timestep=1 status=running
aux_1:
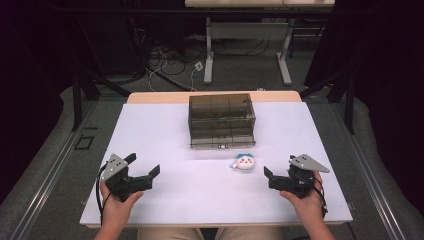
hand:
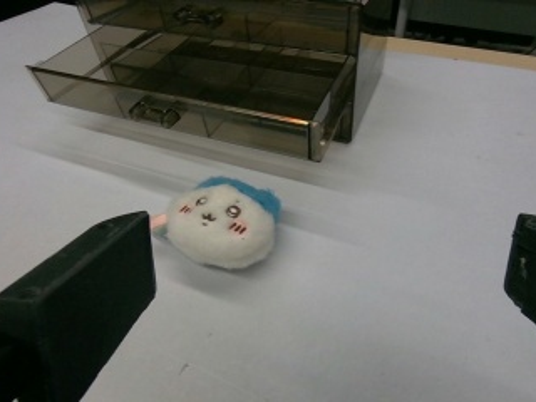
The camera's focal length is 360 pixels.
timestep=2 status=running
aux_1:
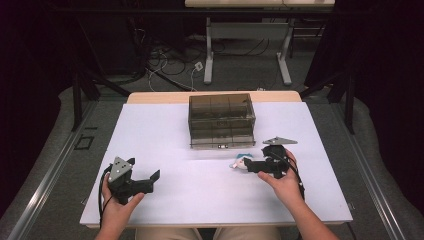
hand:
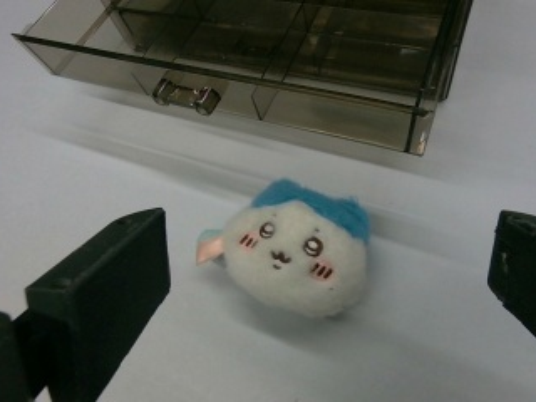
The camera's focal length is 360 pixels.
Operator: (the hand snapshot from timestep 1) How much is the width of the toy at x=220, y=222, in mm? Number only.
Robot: 44
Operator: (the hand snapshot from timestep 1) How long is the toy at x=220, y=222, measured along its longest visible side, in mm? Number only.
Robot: 62
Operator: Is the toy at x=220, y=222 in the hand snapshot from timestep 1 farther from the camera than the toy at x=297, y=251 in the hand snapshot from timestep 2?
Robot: yes
